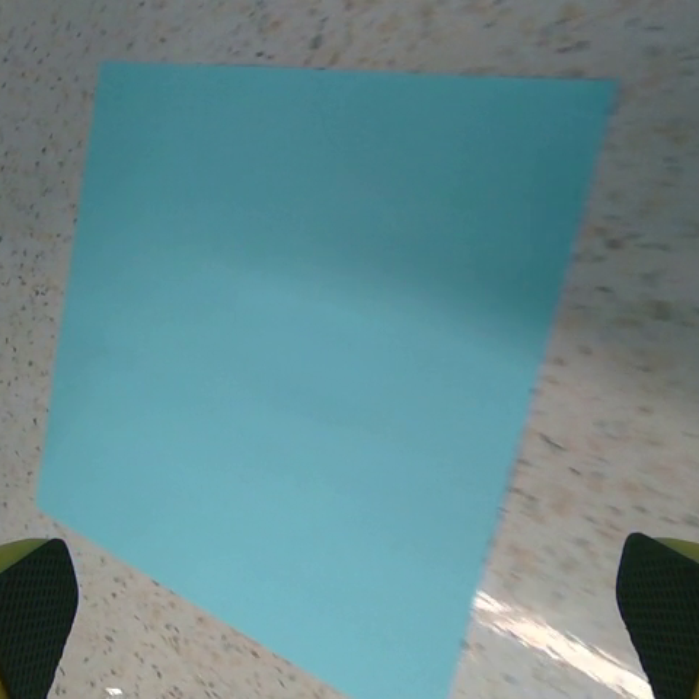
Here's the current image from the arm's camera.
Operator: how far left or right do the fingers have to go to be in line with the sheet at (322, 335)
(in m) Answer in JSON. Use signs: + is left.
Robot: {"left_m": 0.007}
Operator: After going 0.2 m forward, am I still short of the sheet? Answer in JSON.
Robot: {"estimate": false}
